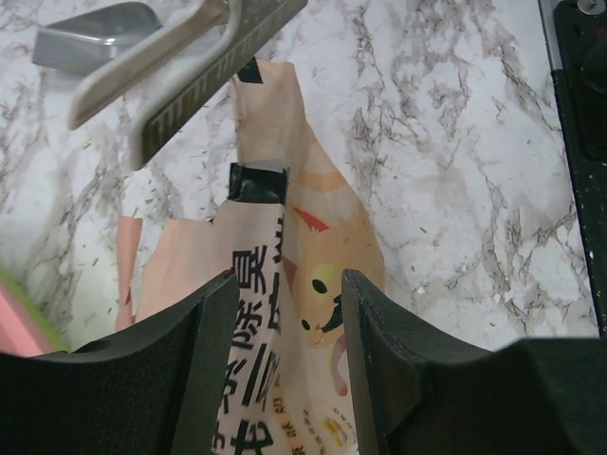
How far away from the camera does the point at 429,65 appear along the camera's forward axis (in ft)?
1.340

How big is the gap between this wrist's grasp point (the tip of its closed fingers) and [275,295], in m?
0.021

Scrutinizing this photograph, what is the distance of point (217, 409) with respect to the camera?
0.113 m

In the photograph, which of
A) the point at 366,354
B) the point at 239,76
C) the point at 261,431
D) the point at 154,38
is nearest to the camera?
the point at 366,354

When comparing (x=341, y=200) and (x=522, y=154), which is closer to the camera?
(x=341, y=200)

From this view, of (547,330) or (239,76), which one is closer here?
(239,76)

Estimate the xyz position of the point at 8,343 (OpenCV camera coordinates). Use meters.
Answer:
(-0.203, 0.075, 0.250)

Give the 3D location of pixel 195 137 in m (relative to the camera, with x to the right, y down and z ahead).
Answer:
(-0.118, -0.100, 0.393)

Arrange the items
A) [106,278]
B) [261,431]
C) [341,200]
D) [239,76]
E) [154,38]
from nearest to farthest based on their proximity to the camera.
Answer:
[154,38], [261,431], [239,76], [341,200], [106,278]

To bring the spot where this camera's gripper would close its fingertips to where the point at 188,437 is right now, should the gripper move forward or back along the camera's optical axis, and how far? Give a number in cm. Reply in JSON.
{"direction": "back", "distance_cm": 6.4}

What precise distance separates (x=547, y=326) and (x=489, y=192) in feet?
0.430

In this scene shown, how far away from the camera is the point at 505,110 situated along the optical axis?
15.25 inches

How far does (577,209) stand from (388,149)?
0.188 m

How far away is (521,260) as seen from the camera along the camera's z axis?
13.36 inches

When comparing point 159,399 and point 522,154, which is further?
point 522,154

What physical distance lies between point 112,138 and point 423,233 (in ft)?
1.114

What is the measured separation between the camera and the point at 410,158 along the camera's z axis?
0.375 meters

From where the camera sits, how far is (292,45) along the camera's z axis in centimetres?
42.5

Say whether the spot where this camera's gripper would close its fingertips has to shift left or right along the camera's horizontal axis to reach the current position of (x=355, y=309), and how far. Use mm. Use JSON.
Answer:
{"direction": "right", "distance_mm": 22}

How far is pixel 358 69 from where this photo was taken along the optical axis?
411mm

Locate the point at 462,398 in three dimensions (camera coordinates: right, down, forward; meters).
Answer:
(0.019, 0.021, 0.046)

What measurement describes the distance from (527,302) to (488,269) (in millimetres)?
43

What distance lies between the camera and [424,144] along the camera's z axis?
1.244ft

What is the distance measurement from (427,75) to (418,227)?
0.579 feet

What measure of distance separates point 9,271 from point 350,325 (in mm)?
385

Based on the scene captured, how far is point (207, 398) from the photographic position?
0.102 m

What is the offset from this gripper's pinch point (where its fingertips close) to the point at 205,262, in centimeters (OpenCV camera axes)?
(-4.7, -0.3, 4.7)
